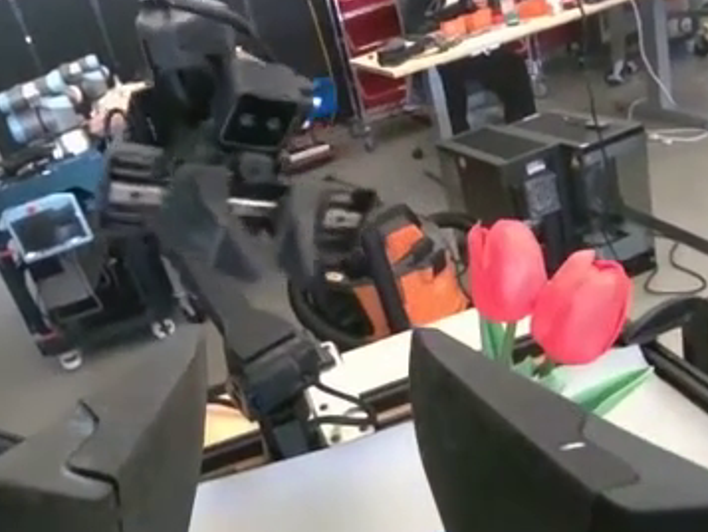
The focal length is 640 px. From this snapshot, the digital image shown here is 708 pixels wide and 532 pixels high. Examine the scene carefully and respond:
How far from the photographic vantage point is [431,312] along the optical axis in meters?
1.944

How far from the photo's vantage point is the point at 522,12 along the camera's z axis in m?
3.176

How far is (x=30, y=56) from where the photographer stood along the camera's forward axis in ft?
12.994

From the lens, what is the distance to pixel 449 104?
3.249m

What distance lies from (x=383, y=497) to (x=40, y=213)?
2.288m

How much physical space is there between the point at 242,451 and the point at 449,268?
1.383 meters

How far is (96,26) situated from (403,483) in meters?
4.181

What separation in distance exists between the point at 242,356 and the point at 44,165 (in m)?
2.245

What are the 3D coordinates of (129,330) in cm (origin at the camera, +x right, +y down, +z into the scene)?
(-100.5, 29.0, 277.2)

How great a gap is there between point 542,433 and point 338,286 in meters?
1.866

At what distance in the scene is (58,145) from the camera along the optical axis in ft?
8.144

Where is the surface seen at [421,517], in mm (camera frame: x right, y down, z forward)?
(55, 216, 578)

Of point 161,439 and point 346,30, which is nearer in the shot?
point 161,439

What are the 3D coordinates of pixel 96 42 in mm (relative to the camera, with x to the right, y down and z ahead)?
(-1707, -1481, 3992)

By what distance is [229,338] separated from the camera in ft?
2.037

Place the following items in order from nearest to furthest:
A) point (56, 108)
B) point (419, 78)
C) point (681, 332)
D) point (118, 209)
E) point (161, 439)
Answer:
point (161, 439), point (118, 209), point (681, 332), point (56, 108), point (419, 78)

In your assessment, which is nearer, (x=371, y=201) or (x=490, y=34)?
(x=371, y=201)

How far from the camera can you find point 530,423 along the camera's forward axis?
77 millimetres

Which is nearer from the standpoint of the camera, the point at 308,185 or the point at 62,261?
the point at 308,185

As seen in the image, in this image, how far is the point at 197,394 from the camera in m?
0.087

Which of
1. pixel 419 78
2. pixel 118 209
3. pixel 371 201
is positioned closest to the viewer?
pixel 118 209

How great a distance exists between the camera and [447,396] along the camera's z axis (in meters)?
0.093

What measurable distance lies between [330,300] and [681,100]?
2.816 meters
